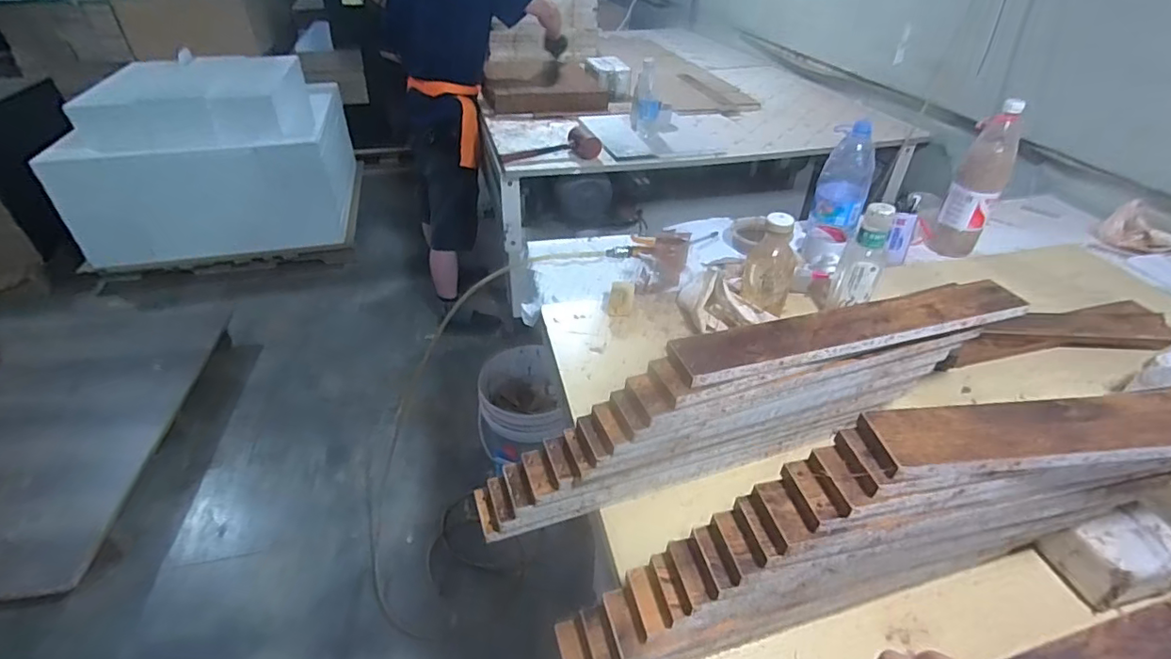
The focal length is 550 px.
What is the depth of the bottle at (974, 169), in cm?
111.7
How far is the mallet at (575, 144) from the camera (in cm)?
150.1
